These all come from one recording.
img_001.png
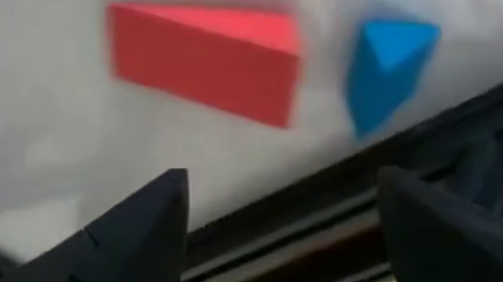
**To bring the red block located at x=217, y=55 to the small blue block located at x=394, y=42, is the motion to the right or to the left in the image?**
Right

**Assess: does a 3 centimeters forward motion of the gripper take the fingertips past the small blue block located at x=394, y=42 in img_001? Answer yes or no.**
No

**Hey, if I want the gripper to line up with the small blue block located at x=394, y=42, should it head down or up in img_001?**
Up

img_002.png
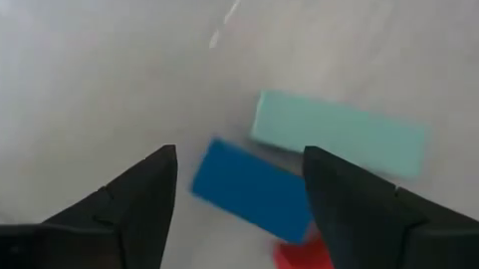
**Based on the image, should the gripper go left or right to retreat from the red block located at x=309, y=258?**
Left

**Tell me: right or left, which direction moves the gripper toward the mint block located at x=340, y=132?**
Right

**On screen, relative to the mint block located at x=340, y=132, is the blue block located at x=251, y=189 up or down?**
Down

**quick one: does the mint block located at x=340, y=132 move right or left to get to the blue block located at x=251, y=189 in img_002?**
Left

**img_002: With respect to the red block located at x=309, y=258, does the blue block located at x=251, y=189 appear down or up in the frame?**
Up

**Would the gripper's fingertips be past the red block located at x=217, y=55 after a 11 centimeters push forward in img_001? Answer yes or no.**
Yes

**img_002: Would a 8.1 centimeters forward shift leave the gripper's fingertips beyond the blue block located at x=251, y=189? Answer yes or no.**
Yes

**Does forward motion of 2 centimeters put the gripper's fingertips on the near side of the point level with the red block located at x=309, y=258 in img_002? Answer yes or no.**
Yes

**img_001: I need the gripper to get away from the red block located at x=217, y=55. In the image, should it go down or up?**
Down

